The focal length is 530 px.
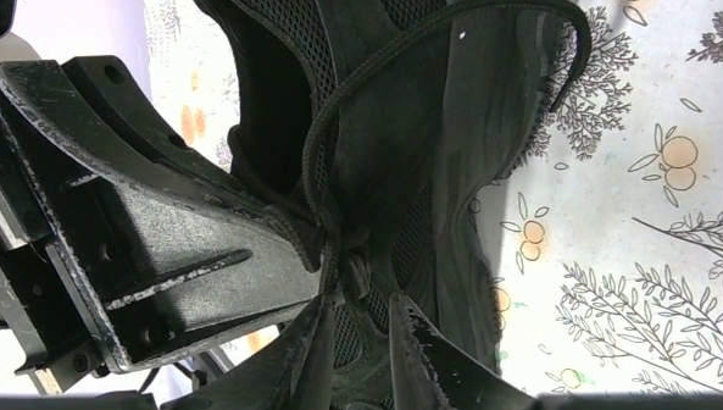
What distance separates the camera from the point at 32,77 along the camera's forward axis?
156 millimetres

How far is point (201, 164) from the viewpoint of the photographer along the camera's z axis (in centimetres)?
17.9

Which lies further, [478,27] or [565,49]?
[565,49]

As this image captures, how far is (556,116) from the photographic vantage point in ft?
0.633

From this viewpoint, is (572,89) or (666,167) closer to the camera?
(666,167)

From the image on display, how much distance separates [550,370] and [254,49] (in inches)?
6.58

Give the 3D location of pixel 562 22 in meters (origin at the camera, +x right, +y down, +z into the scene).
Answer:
(0.068, -0.061, 0.180)

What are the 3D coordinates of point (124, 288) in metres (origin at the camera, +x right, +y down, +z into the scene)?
(-0.074, 0.026, 0.163)

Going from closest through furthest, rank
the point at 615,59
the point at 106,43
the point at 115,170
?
1. the point at 115,170
2. the point at 615,59
3. the point at 106,43

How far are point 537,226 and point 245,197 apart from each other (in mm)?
112

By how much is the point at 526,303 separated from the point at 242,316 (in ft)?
0.382

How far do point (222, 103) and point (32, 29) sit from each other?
33.5cm

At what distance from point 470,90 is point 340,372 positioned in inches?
4.39

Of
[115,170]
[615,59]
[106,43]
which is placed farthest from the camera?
[106,43]

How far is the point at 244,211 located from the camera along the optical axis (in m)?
0.153

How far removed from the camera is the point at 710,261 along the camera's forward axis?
0.156m

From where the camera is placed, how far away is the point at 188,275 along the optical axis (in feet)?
0.523

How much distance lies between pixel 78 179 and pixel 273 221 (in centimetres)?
6.2

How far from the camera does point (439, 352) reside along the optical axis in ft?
0.316

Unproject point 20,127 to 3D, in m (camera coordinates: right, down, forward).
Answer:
(-0.099, -0.022, 0.154)

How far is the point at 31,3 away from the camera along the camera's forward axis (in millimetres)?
610

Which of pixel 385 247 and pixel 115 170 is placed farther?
pixel 385 247

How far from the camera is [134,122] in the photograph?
177 mm
